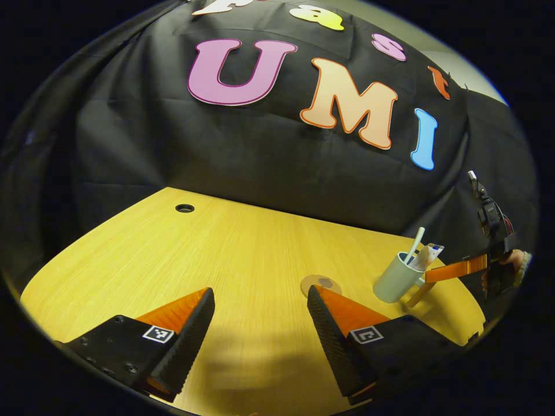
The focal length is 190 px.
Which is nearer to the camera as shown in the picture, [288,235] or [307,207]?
[288,235]

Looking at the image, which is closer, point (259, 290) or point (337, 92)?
point (259, 290)

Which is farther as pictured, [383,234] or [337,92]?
[383,234]

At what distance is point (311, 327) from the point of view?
8.31 inches

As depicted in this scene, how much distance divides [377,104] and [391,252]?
0.57 m

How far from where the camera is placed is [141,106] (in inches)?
14.78

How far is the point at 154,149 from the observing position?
466mm

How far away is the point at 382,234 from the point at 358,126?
1.599ft

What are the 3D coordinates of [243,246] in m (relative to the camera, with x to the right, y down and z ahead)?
(-0.069, 0.090, 0.370)

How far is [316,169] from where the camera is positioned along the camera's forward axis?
56.2cm

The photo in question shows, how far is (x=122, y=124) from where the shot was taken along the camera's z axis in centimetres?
36.8

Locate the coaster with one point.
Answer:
[308,283]

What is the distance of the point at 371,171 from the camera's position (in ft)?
1.90

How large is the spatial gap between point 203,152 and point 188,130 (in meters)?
0.09

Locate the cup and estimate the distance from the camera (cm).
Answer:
(392, 282), 28.3 cm

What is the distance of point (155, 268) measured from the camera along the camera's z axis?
0.755 ft

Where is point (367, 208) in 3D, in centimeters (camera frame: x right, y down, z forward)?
(33.9, 0.0, 64.1)

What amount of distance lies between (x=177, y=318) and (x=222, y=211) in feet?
1.41

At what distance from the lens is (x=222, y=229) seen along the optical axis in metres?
0.41
